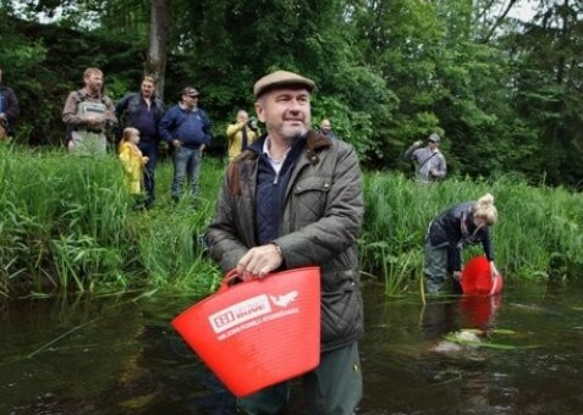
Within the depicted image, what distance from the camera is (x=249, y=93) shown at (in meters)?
12.0

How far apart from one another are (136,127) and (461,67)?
13805 mm

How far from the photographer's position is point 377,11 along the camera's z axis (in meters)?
18.1

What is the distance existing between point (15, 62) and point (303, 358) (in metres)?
10.7

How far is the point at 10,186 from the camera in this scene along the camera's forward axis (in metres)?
5.45

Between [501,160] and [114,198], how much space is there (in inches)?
674

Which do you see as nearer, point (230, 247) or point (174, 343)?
point (230, 247)

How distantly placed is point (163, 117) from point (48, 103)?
483 centimetres

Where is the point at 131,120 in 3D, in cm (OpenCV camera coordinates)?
(-218, -119, 792)

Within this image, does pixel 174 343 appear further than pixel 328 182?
Yes

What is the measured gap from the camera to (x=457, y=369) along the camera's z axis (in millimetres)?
3964

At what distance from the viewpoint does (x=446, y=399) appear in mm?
3378

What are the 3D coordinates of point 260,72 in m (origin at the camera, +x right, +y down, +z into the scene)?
(-0.64, -2.85, 12.21)

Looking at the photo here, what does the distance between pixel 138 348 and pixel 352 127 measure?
31.2 feet

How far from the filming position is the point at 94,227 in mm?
5857

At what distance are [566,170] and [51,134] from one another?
737 inches

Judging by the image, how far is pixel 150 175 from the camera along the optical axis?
7787mm

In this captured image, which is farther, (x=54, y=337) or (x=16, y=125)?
(x=16, y=125)

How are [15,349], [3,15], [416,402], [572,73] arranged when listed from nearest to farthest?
[416,402] < [15,349] < [3,15] < [572,73]

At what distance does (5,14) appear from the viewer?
1133cm

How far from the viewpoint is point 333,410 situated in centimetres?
260

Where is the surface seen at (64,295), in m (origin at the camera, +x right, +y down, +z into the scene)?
(-2.15, 0.84, 5.49)

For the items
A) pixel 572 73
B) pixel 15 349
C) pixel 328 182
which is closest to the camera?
pixel 328 182
